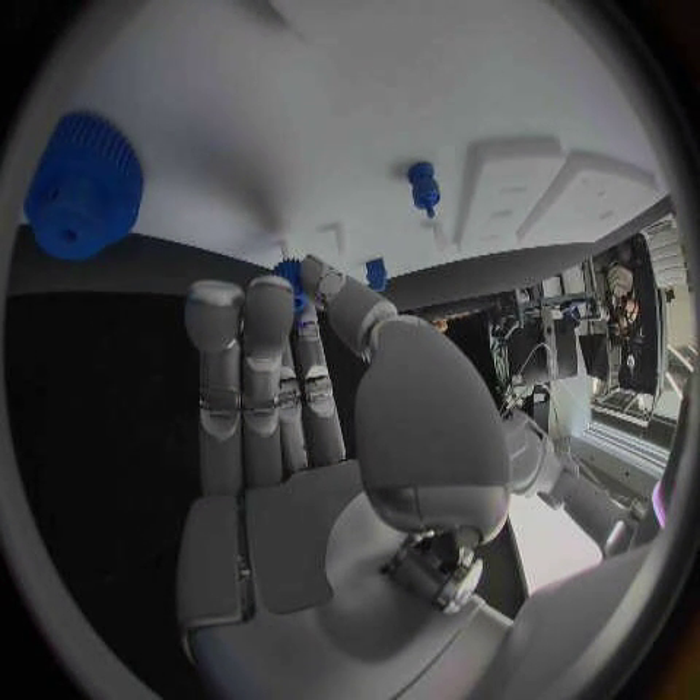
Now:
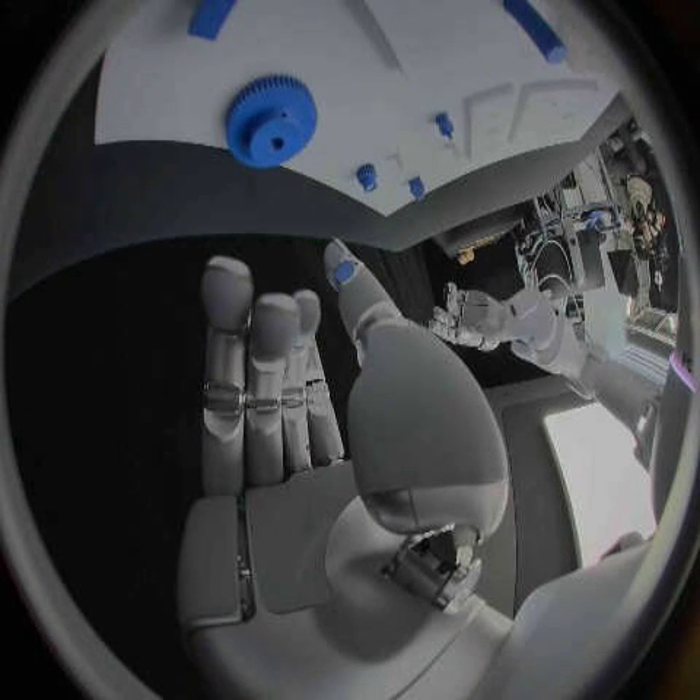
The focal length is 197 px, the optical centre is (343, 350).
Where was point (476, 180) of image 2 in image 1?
[460, 269]
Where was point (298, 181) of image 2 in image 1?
[180, 251]
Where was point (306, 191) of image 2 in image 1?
[202, 262]
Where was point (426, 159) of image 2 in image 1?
[390, 239]
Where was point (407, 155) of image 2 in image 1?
[356, 229]
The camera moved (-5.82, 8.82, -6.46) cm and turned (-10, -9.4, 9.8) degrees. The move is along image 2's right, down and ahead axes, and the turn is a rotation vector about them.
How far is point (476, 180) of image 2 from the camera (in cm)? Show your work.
Same point in image 1: (460, 269)
Lens distortion: too large to triangulate
Estimated depth ≈ 27.0 cm
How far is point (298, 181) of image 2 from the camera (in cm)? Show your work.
Same point in image 1: (180, 251)
Lens distortion: too large to triangulate
Estimated depth ≈ 17.7 cm
